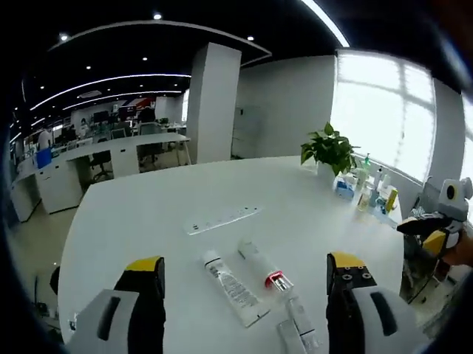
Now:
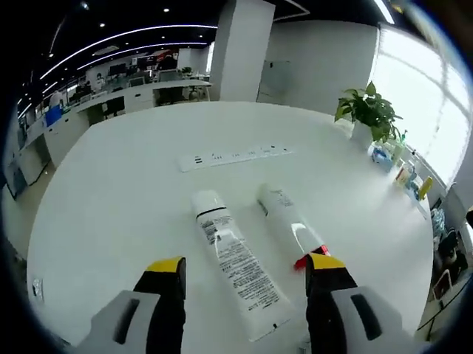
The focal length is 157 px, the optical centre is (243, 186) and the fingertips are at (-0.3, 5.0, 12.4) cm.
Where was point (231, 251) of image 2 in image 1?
[227, 280]
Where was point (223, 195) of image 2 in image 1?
[218, 251]
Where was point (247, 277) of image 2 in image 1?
[238, 292]
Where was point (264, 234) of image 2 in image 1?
[244, 269]
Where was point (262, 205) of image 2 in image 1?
[241, 253]
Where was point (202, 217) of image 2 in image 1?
[208, 264]
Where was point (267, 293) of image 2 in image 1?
[250, 299]
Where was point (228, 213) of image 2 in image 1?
[222, 261]
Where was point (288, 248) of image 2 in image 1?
[259, 276]
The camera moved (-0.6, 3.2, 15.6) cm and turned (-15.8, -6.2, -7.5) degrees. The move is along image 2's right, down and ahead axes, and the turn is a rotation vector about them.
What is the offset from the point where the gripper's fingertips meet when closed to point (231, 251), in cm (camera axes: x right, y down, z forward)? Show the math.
Match in image 1: (227, 280)
Lens distortion: too large to triangulate
Depth ~ 15.6 cm
Right of the camera ~ -1.3 cm
Down from the camera ~ 6.9 cm
From the fingertips = (right, down, depth) - fingertips = (-1.3, 6.9, 15.6) - (-0.3, 5.0, 12.4) = (-1.0, 1.9, 3.2) cm
Would closing now pinch that exact spot? no
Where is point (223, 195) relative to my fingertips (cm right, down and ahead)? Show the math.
Match in image 1: (218, 251)
Lens distortion: small
Without the rotation = (218, 251) rotated by (15.8, 6.2, 7.5) degrees = (231, 202)
Disparity in x = 231 - 223 = 8 px, too small to triangulate
Depth ~ 24.2 cm
Right of the camera = (x - centre x) * depth / focal length = (223 - 243) * 24.2 / 157 = -3.1 cm
Down from the camera = (y - centre y) * depth / focal length = (195 - 186) * 24.2 / 157 = 1.4 cm
From the fingertips = (right, down, depth) - fingertips = (-3.1, 1.4, 24.2) - (-0.3, 5.0, 12.4) = (-2.8, -3.6, 11.8) cm
Would closing now pinch that exact spot? no
